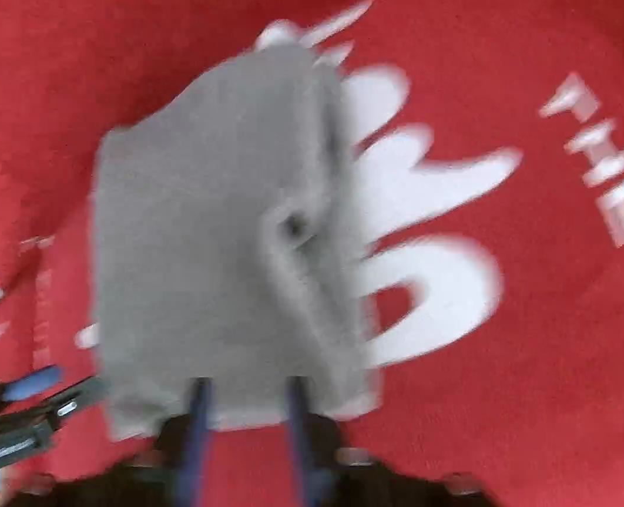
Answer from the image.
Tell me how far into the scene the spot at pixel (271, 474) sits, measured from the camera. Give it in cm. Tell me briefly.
19.4cm from the camera.
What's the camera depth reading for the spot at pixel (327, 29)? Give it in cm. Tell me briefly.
About 27.8cm.
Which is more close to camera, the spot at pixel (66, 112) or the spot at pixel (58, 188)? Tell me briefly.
The spot at pixel (66, 112).
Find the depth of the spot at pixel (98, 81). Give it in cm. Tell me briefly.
Around 27.7cm.
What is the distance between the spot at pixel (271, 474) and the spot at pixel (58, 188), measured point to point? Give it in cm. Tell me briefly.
~42.0cm
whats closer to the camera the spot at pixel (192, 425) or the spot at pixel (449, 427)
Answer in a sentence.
The spot at pixel (192, 425) is in front.
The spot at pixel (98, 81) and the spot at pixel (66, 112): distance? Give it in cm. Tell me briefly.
5.2cm
